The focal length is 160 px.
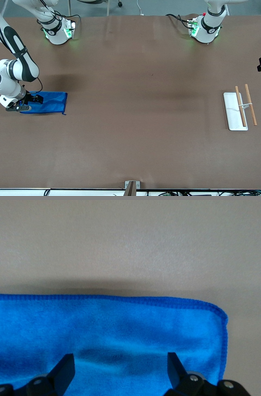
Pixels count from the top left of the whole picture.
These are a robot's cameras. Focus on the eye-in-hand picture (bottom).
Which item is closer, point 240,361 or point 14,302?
point 14,302

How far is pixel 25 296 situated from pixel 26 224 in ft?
0.225

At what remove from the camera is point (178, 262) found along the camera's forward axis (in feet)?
0.517

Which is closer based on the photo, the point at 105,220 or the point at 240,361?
the point at 105,220

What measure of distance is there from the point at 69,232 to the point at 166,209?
0.096m

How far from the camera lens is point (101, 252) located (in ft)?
0.507

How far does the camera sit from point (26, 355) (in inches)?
6.18

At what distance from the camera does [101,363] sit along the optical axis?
160 mm

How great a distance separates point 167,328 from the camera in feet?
0.523

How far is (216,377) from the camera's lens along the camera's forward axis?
0.164 m

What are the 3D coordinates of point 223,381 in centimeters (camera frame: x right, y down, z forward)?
(5.8, 5.2, 9.9)

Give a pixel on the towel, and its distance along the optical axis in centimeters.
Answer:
(122, 327), 15.6 centimeters

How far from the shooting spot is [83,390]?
0.537 feet

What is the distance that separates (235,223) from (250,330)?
0.366 feet

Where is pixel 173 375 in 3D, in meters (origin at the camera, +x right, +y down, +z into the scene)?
(0.034, 0.061, 0.125)

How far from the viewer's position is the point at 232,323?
0.549 feet
